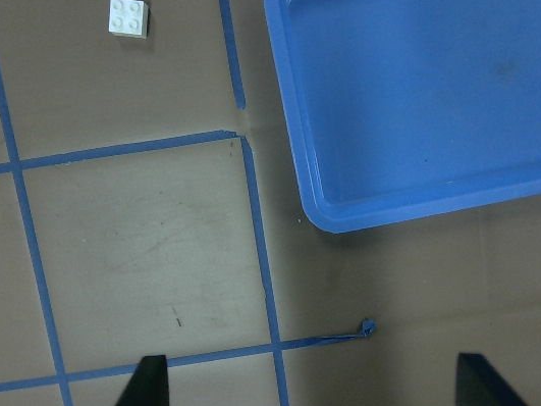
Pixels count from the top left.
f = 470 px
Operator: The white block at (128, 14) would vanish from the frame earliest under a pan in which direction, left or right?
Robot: right
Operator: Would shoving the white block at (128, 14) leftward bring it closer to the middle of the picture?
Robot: no
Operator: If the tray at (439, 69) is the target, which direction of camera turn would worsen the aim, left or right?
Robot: left
